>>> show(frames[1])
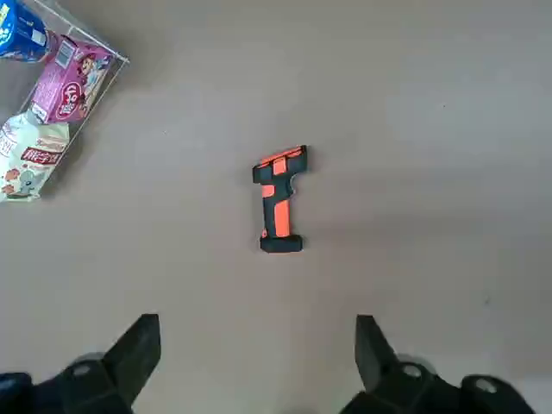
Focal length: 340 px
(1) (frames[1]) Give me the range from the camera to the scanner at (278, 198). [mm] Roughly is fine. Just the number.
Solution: 596
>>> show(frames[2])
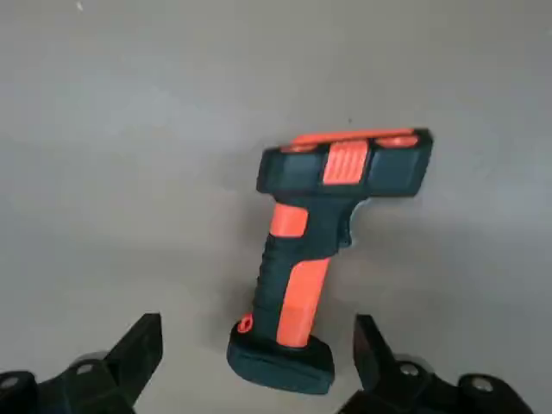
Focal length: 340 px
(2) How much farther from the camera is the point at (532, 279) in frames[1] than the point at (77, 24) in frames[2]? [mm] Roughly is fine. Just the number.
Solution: 416
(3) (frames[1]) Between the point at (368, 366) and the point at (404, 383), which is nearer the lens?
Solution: point at (404, 383)
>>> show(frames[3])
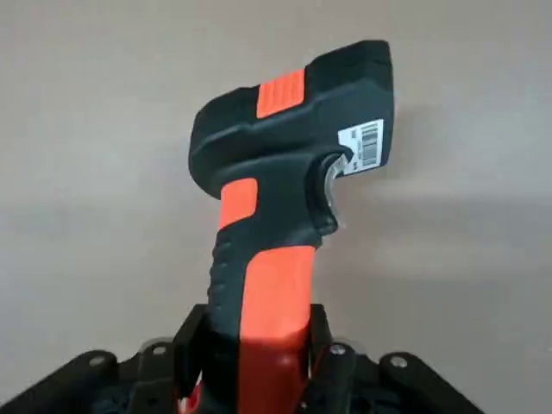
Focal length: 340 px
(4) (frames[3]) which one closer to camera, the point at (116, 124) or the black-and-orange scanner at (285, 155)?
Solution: black-and-orange scanner at (285, 155)
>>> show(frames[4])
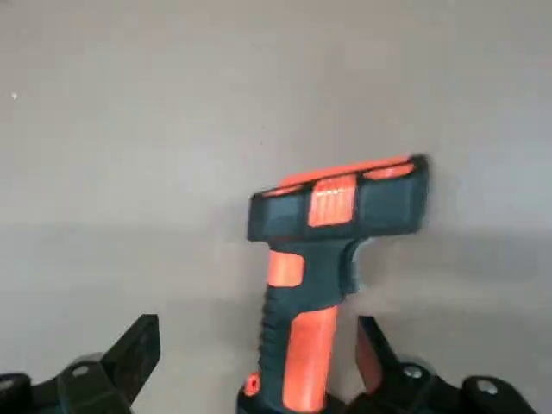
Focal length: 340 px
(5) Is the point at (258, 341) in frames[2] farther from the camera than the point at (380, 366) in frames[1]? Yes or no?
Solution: yes
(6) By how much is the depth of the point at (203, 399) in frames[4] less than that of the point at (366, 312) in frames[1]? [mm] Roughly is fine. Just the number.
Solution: 416
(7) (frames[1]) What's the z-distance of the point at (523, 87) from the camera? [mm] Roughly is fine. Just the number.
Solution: 591
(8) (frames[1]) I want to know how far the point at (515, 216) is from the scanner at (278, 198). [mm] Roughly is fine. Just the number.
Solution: 456
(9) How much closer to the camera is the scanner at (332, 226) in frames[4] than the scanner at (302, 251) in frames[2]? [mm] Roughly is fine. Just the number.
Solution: 41
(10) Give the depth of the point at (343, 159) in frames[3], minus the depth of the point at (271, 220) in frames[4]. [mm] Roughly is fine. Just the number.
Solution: -59
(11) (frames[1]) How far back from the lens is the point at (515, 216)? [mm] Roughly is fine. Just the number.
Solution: 634
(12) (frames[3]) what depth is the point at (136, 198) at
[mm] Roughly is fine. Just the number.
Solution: 263
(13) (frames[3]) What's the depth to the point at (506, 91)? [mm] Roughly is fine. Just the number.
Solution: 229
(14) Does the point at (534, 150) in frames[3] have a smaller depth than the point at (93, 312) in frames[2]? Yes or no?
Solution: yes
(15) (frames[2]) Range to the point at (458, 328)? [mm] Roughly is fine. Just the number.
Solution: 262
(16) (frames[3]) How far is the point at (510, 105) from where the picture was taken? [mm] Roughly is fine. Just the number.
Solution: 230
